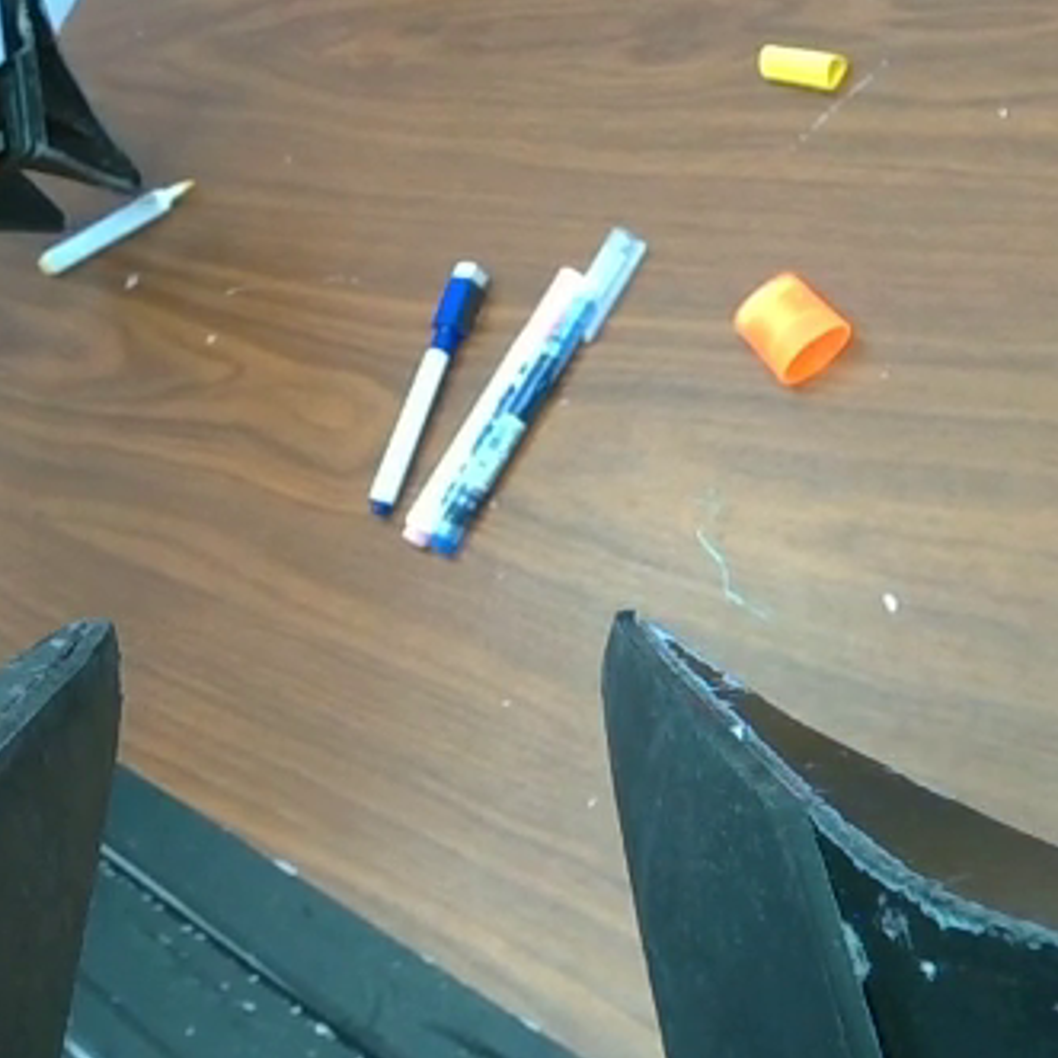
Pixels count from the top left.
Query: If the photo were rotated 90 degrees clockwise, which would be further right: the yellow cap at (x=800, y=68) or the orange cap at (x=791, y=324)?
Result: the yellow cap
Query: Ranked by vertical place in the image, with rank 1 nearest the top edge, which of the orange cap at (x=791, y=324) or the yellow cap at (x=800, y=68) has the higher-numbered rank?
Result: the orange cap
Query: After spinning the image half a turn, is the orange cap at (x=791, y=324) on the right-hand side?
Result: no
